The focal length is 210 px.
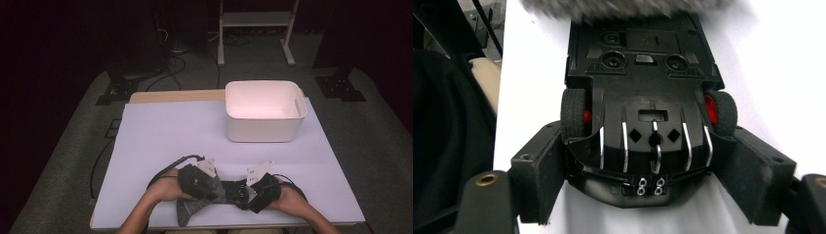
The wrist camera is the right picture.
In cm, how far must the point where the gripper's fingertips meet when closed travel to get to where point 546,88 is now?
6.3

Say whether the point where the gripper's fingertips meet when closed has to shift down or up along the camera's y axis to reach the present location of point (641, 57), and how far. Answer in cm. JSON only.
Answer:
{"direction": "up", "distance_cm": 3.2}

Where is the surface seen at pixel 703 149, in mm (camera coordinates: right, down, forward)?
(30, 12, 76)

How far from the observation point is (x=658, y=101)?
0.08m

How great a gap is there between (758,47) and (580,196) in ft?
0.45

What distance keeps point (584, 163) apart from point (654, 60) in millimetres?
51

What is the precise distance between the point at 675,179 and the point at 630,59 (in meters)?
0.05

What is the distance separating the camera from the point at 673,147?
0.238ft

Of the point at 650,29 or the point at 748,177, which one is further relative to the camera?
the point at 650,29

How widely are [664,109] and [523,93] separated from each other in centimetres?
9.4

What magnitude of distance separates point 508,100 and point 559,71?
36 millimetres

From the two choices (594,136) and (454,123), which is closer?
(594,136)

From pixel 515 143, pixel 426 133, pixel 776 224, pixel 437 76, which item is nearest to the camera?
pixel 776 224

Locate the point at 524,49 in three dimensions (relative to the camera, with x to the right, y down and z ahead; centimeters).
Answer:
(-6.6, -4.7, 14.7)

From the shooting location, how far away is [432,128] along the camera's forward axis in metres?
0.20

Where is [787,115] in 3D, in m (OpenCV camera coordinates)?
(0.091, -0.001, 0.113)

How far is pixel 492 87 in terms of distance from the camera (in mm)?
249

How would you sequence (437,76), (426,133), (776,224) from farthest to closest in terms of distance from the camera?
(437,76) → (426,133) → (776,224)

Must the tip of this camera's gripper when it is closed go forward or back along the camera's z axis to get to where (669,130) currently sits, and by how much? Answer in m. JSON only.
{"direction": "back", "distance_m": 0.038}

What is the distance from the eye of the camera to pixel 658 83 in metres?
0.09

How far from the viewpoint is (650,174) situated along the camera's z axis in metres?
0.07

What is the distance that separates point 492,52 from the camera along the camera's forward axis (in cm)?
107.1

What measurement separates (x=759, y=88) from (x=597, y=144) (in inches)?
4.08

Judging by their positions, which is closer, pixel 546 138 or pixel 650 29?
pixel 546 138

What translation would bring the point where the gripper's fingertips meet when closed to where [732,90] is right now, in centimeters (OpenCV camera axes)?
(5.6, -2.2, 1.0)

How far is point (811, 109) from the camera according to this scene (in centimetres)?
11.4

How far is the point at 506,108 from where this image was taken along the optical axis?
12.8cm
